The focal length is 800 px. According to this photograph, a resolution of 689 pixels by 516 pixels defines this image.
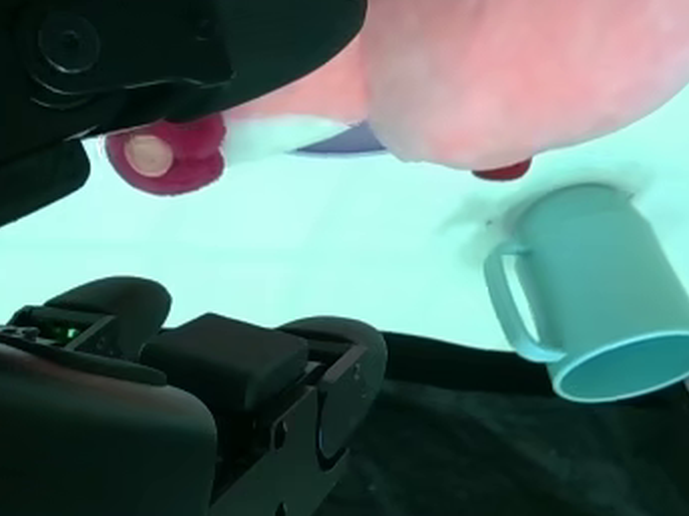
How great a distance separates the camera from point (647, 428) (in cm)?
98.4

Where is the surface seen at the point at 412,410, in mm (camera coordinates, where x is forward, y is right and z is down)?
(876, 71, 163)

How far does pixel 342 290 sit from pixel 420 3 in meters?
0.298

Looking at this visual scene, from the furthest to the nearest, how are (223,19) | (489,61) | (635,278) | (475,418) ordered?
(475,418), (635,278), (489,61), (223,19)

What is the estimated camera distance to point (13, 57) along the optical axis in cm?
7.8

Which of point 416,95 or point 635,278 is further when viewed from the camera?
point 635,278

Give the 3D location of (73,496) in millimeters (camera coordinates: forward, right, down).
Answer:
(69, -24, 21)

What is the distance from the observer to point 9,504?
0.063 m

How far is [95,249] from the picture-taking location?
0.401 meters

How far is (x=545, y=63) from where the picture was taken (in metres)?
0.204

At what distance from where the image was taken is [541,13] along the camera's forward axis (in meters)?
0.198

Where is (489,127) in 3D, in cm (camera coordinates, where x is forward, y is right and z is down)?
(21.4, 3.7, -3.5)

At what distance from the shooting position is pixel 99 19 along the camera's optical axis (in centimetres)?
8.4

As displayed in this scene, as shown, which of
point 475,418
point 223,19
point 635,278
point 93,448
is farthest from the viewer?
point 475,418

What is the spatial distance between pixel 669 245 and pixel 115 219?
0.337 metres

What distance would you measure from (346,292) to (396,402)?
1.350ft

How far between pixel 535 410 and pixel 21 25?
0.912 metres

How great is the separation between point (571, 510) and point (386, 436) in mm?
221

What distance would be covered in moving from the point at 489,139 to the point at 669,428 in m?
0.881

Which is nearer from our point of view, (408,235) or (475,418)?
(408,235)

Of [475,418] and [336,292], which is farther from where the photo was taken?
[475,418]

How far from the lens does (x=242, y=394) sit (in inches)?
4.37

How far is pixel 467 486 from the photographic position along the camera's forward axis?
86.2 centimetres
